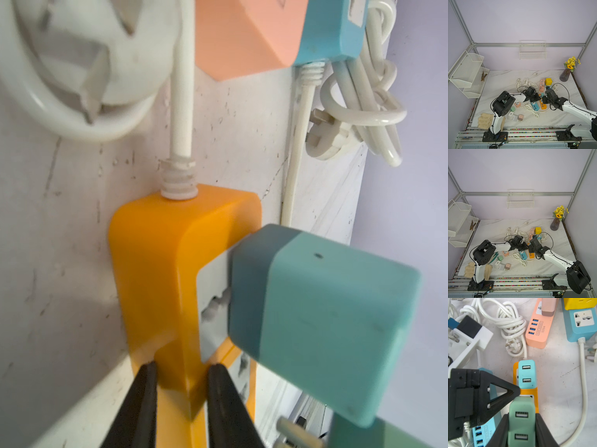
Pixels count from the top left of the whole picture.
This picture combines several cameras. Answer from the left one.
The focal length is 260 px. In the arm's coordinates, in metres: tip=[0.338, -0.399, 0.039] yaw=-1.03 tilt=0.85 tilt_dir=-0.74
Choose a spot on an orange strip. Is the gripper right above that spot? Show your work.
Orange strip: pixel (153, 250)
Where the gripper would land: (185, 378)
Error right in the image ≈ -0.014 m
Error up in the image ≈ 0.049 m
Image right, in the arm's axes = (cos(yaw), sin(yaw)) = (cos(-1.03), sin(-1.03)) = (0.515, -0.857)
Image up, in the arm's axes = (-sin(yaw), cos(yaw)) = (0.857, 0.515)
Move = error right × image right + error up × image up = -0.014 × (0.515, -0.857) + 0.049 × (0.857, 0.515) = (0.035, 0.037) m
Goal = tip + move = (0.338, -0.399) + (0.035, 0.037) = (0.373, -0.362) m
Distance to move = √(0.035² + 0.037²) = 0.051 m
Lined up (within 0.02 m)? 0.051 ≥ 0.02, so no
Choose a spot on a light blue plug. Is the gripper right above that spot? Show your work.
Light blue plug: pixel (322, 308)
Where the gripper would land: (185, 378)
Error right in the image ≈ 0.012 m
Error up in the image ≈ 0.036 m
Image right, in the arm's axes = (cos(yaw), sin(yaw)) = (cos(-1.03), sin(-1.03)) = (0.515, -0.857)
Image up, in the arm's axes = (-sin(yaw), cos(yaw)) = (0.857, 0.515)
Move = error right × image right + error up × image up = 0.012 × (0.515, -0.857) + 0.036 × (0.857, 0.515) = (0.037, 0.008) m
Goal = tip + move = (0.338, -0.399) + (0.037, 0.008) = (0.375, -0.391) m
Distance to move = √(0.037² + 0.008²) = 0.038 m
Lined up (within 0.02 m)? 0.038 ≥ 0.02, so no
